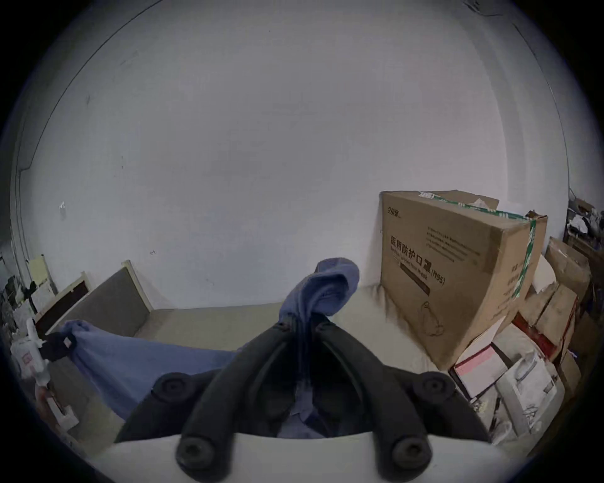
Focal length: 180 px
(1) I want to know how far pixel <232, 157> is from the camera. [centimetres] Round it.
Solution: Estimated at 68 centimetres.
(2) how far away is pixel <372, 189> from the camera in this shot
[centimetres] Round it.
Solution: Roughly 77 centimetres.
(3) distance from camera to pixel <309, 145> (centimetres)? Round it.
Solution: 69 centimetres from the camera.
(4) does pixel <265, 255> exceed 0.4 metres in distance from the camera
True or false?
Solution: true
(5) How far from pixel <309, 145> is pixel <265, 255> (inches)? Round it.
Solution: Just about 21 inches.
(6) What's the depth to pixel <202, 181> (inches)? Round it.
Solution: Looks like 28 inches.
